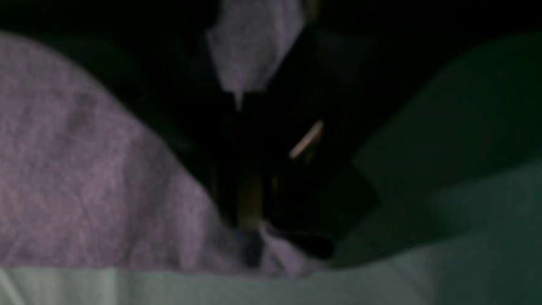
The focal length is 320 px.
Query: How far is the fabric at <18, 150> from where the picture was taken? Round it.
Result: 8 in
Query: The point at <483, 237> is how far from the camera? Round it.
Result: 4 in
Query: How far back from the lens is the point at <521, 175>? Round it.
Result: 4 in
